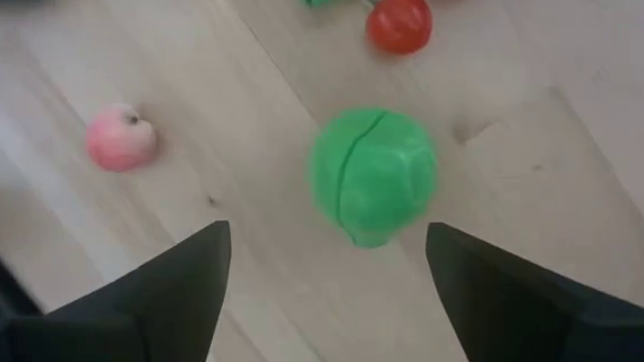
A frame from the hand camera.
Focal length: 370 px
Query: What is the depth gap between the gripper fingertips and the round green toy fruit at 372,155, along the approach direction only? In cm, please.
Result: 2.7
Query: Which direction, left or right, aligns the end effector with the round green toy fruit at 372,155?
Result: right
